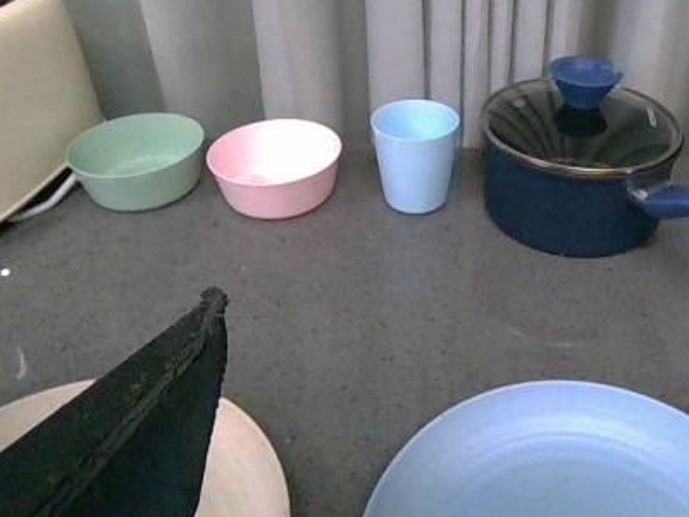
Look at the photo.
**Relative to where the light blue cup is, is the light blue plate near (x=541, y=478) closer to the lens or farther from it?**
Closer.

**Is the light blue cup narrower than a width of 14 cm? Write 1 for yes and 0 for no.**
1

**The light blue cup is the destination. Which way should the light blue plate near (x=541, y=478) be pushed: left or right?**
Left.

